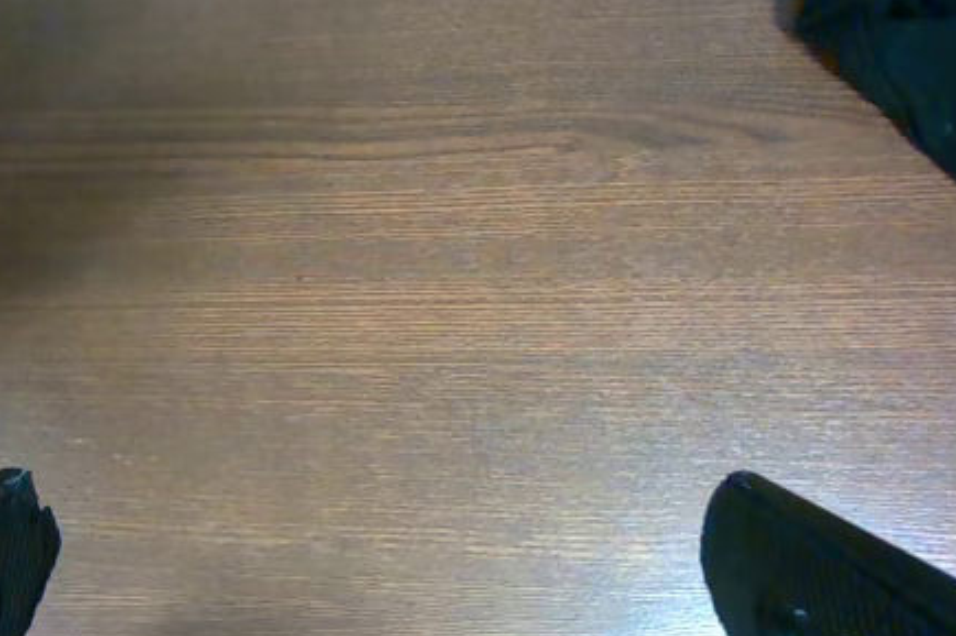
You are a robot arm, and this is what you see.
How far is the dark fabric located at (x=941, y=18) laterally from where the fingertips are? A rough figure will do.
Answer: My estimate is 24 cm to the right.
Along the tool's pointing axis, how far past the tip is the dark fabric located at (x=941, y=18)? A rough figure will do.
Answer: Estimated 25 cm.
